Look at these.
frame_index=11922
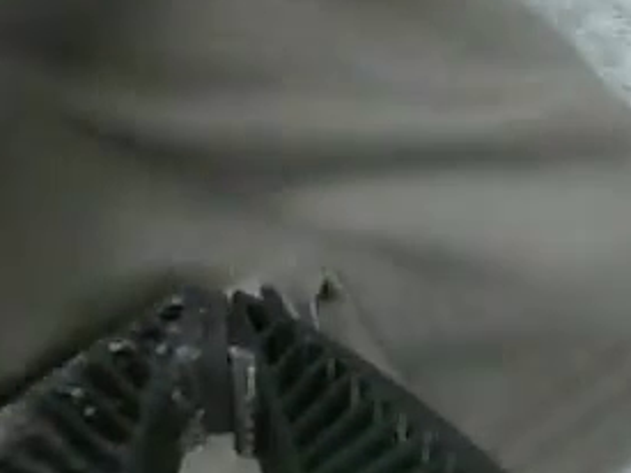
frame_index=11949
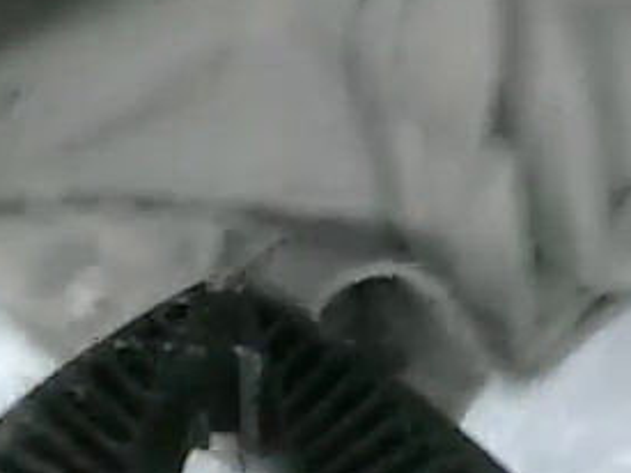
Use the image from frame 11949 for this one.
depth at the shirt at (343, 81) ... 15.5 centimeters
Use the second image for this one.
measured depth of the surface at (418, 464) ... 10.2 centimeters
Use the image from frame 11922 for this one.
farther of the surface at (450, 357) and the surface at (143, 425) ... the surface at (450, 357)
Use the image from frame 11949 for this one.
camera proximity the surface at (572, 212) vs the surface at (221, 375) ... the surface at (221, 375)
